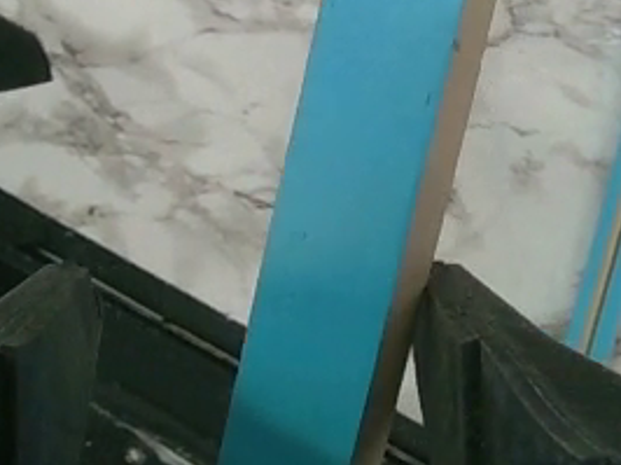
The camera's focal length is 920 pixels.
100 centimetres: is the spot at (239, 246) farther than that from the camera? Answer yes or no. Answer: No.
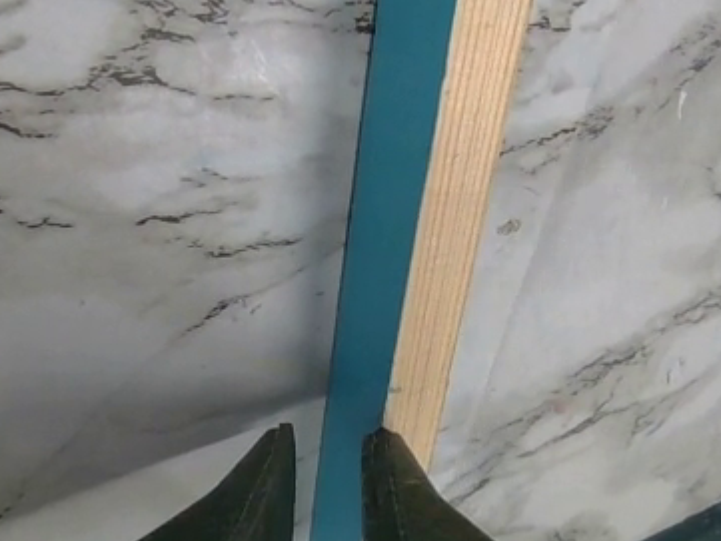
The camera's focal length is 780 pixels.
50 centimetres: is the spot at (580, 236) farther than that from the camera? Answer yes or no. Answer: No.
